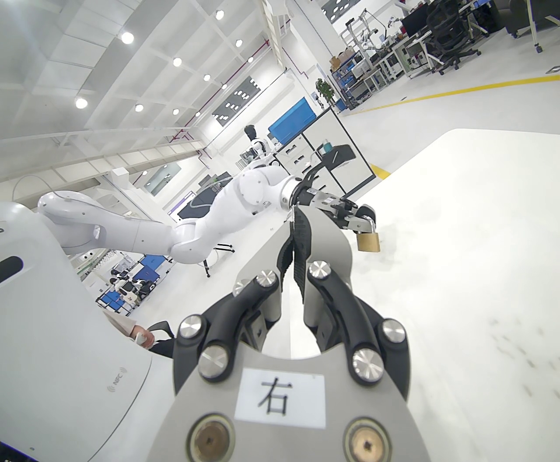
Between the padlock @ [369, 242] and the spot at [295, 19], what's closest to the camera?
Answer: padlock @ [369, 242]
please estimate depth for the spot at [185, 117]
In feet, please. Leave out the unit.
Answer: 20.2
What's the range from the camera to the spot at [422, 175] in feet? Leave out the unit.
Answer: 1.6
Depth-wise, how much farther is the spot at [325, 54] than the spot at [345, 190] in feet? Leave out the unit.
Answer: 9.2
